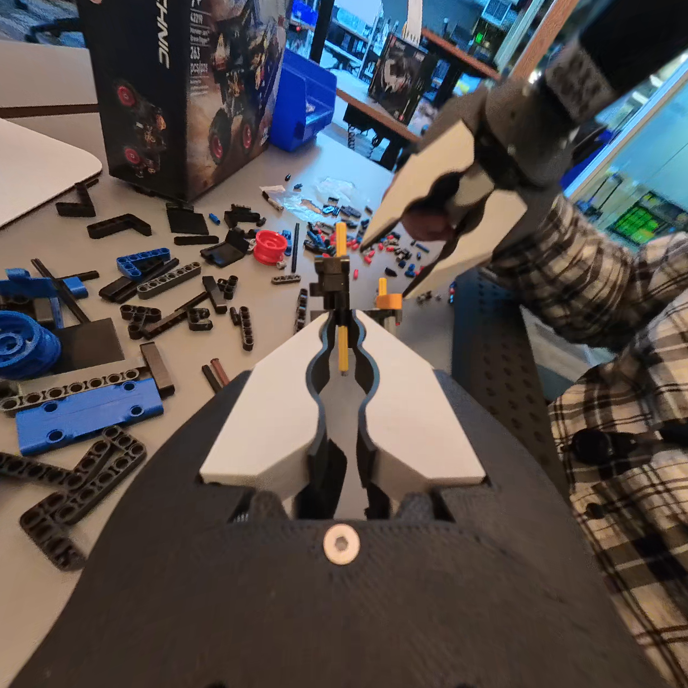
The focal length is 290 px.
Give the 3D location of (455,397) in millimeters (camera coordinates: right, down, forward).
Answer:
(32, 16, 84)

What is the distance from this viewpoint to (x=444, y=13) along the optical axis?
4423 millimetres

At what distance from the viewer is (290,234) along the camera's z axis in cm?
32.7

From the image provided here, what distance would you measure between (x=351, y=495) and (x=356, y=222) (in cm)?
36.8

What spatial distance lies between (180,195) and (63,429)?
0.781ft

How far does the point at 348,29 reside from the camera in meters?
4.535

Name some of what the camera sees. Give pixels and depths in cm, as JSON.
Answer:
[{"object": "black lego assembly", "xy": [334, 281], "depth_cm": 13.7}, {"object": "yellow axle", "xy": [340, 233], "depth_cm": 13.8}, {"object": "table", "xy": [372, 175], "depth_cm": 59.1}, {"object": "orange connector", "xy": [388, 301], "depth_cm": 15.7}]

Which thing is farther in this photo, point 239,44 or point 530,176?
point 239,44

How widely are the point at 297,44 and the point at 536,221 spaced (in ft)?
15.446

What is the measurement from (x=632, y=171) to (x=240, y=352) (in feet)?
14.539

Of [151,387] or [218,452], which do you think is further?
[151,387]

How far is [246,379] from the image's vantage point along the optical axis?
0.295ft

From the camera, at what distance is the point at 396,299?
156 mm

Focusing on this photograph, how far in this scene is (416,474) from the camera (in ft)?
0.209

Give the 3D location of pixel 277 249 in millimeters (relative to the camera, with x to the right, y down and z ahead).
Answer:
(-63, -91, 277)

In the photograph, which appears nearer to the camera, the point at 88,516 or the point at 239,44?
the point at 88,516

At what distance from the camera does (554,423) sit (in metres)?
0.312

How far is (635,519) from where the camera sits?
8.27 inches
